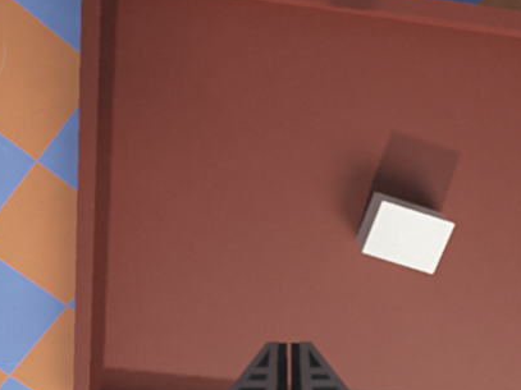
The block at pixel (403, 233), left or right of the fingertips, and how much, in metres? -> Probably 0.039 metres to the right.
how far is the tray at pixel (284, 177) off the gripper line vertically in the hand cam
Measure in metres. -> Just 0.032 metres up.
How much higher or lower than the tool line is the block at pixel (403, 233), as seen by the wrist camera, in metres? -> That's 0.015 metres up, gripper frame.
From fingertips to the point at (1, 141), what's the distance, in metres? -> Estimated at 0.123 metres.
